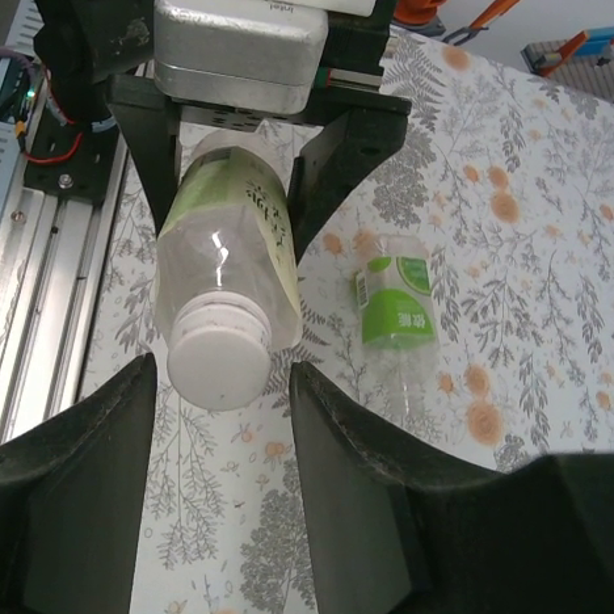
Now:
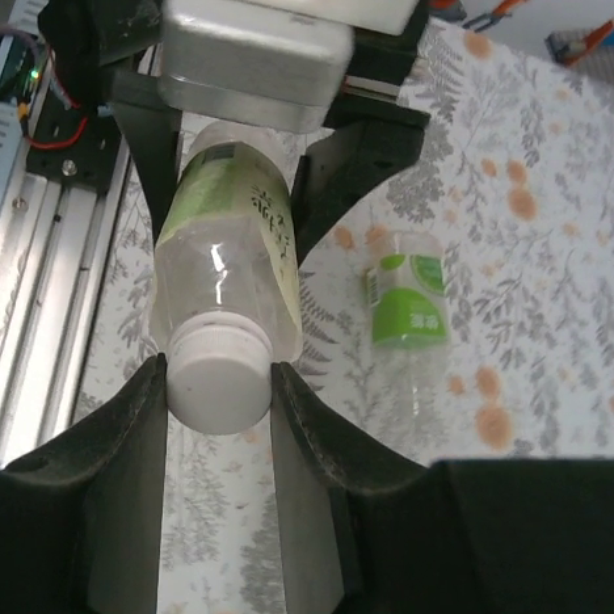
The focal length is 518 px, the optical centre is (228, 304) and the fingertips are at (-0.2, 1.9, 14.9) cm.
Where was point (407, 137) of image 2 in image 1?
[390, 122]
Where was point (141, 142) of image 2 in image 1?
[139, 141]
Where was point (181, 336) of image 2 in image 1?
[183, 316]
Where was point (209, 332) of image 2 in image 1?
[209, 310]
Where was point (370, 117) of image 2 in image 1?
[354, 106]
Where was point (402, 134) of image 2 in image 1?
[385, 120]
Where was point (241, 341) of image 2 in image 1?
[241, 318]
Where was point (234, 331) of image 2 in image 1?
[233, 309]
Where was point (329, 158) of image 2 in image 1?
[320, 152]
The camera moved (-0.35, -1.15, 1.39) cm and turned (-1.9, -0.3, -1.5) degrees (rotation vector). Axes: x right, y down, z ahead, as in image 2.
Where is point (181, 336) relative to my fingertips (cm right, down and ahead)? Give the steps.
Same point in image 1: (183, 316)
Lens distortion: small
Without the rotation = (183, 316) rotated by (1.9, 0.3, 1.5) degrees = (186, 298)
Shift in y = 298 - 336 = -38 px
Pixels from centre = 298 - 304 = -6 px
Depth = (focal length × move down - pixels from centre × move ahead) / shift = (518 × (-1.15) - (-6) × 1.39) / (-38) = (-595.7 - (-8.34)) / (-38) = -587.36 / (-38) = 15.5 cm
Right of the camera = (x - centre x) × depth / focal length = (181 - 228) × 15.5 / 518 = -1.4 cm
Down from the camera = (y - centre y) × depth / focal length = (336 - 304) × 15.5 / 518 = 1.0 cm
From the fingertips = (right, down, depth) - fingertips = (-1.4, 1.0, 15.5) - (-0.2, 1.9, 14.9) = (-1.2, -0.9, 0.6) cm
If I closed now, would that point be between the fingertips? maybe
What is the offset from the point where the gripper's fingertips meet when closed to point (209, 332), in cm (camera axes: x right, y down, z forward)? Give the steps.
Same point in image 1: (209, 310)
Lens distortion: small
Without the rotation = (209, 310) rotated by (1.9, 0.3, 1.5) degrees = (212, 292)
Shift in y = 292 - 332 = -40 px
Pixels from centre = 292 - 304 = -12 px
Depth = (focal length × move down - pixels from centre × move ahead) / shift = (518 × (-1.15) - (-12) × 1.39) / (-40) = (-595.7 - (-16.68)) / (-40) = -579.02 / (-40) = 14.5 cm
Right of the camera = (x - centre x) × depth / focal length = (209 - 228) × 14.5 / 518 = -0.5 cm
Down from the camera = (y - centre y) × depth / focal length = (332 - 304) × 14.5 / 518 = 0.8 cm
From the fingertips = (right, down, depth) - fingertips = (-0.5, 0.8, 14.5) - (-0.2, 1.9, 14.9) = (-0.3, -1.1, -0.4) cm
If I closed now, would that point be between the fingertips? maybe
